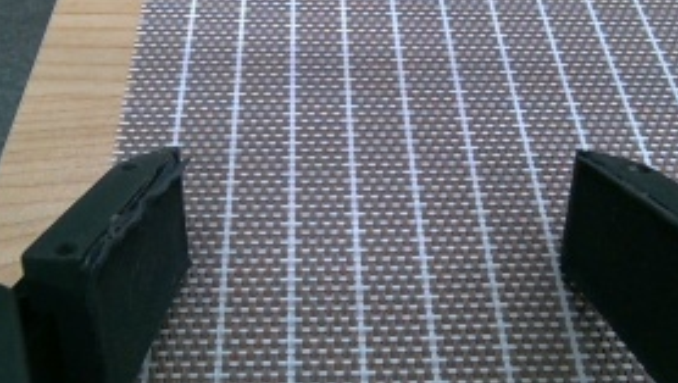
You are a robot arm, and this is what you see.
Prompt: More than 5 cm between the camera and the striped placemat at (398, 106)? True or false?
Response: true

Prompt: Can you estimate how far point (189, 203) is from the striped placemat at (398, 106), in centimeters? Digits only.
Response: 5.1

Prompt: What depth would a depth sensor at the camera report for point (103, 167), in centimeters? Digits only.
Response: 11.2

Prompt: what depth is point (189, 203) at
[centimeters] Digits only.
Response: 10.9

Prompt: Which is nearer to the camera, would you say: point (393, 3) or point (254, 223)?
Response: point (254, 223)

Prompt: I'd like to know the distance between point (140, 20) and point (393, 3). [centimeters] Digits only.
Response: 6.5

